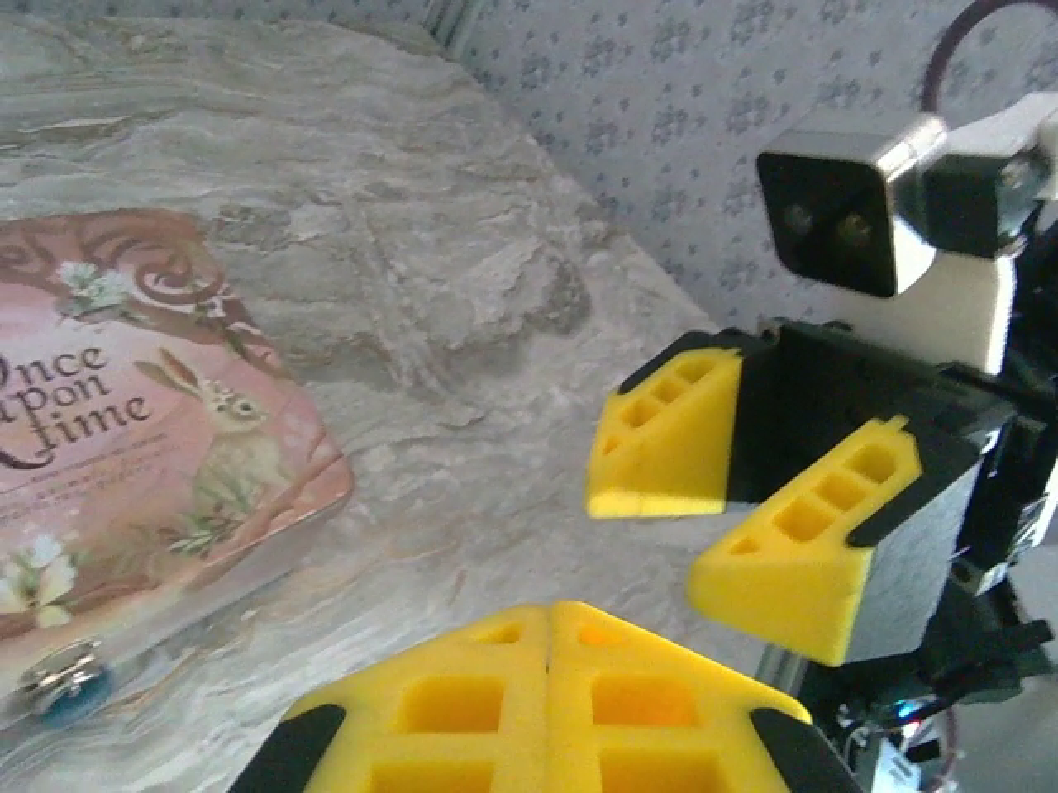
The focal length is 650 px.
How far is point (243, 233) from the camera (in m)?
0.450
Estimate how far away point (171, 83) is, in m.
0.497
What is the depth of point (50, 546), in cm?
21.8
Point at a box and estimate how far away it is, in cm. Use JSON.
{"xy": [174, 471], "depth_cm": 25.2}
